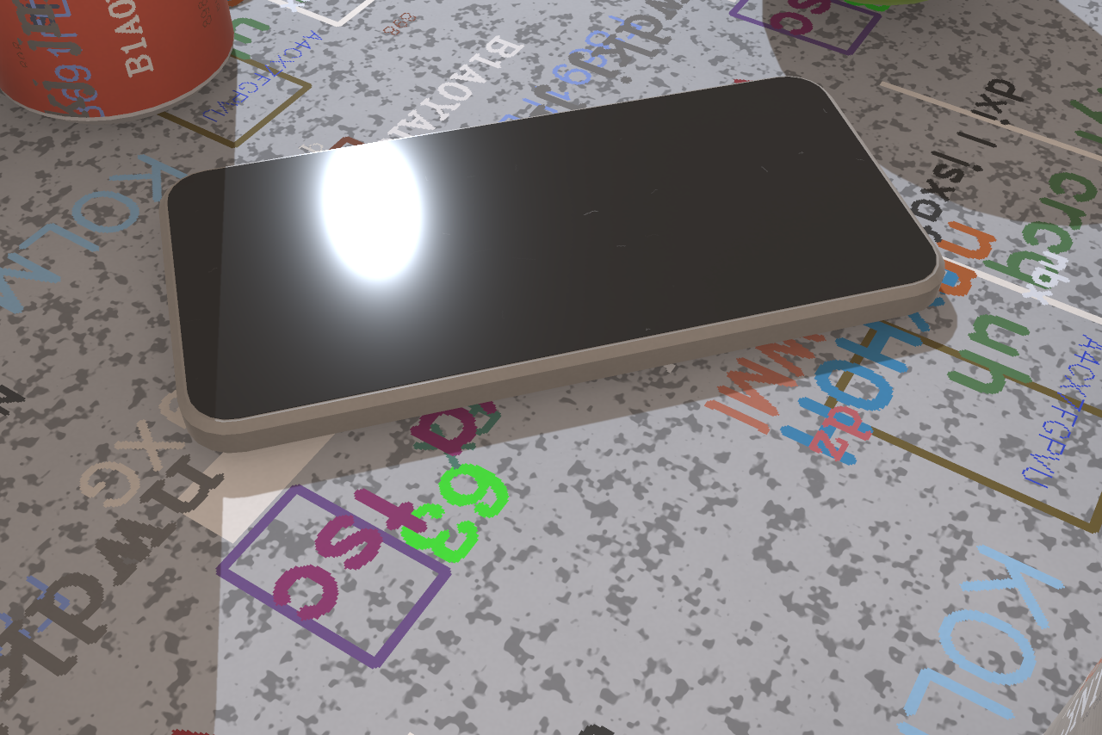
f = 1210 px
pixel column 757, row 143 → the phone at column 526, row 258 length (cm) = 6
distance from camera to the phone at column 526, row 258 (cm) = 22
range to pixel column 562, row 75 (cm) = 28
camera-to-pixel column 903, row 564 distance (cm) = 19
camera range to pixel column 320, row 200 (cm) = 23
